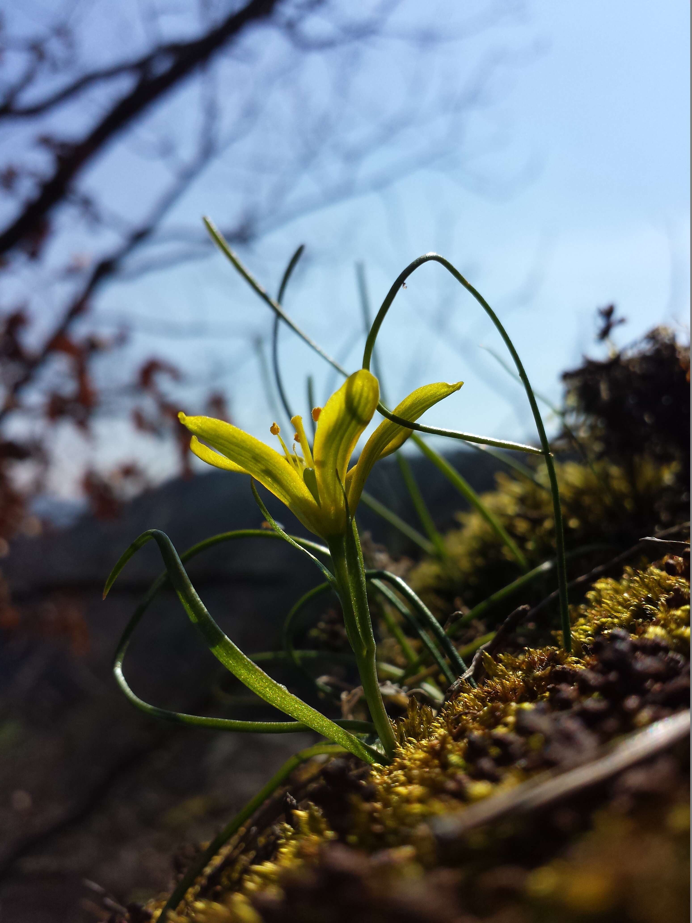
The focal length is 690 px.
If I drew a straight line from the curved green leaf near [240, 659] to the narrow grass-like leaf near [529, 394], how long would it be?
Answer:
4.0 cm
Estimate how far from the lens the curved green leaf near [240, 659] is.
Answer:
6.9 cm
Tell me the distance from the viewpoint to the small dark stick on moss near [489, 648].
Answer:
8.2 cm
